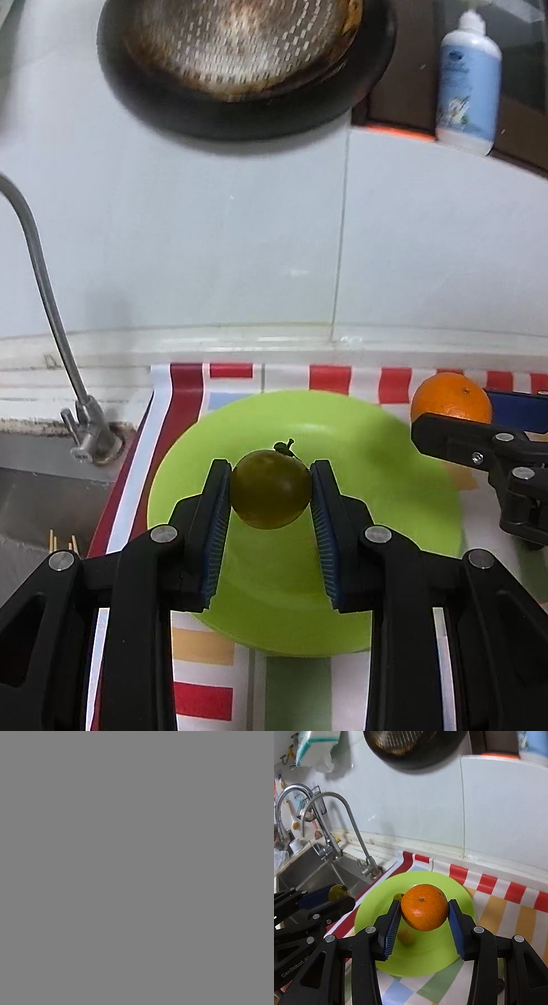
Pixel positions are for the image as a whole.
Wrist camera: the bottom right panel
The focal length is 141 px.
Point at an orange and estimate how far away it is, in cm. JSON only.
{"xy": [424, 906], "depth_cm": 10.2}
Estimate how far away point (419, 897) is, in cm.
10.7
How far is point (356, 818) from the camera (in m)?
0.44
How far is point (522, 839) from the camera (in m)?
0.20
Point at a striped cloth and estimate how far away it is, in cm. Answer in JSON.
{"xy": [524, 913], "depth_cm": 20.6}
